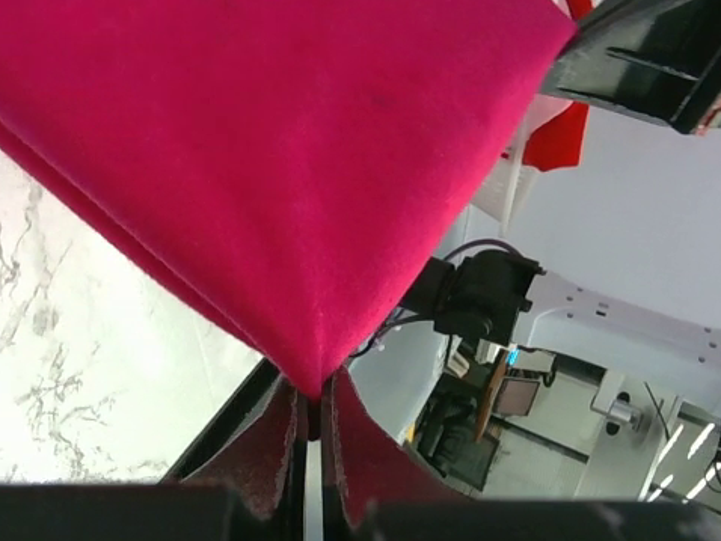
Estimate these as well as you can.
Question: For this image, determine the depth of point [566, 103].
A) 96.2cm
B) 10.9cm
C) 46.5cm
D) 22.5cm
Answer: C)

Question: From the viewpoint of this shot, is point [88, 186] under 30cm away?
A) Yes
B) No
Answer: A)

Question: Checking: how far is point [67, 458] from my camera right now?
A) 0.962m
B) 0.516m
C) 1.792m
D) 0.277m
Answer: D)

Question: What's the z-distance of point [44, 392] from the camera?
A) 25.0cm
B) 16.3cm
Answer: A)

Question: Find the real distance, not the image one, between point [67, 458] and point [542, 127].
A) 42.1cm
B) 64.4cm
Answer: A)

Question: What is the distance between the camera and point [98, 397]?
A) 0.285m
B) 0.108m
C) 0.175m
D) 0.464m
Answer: A)

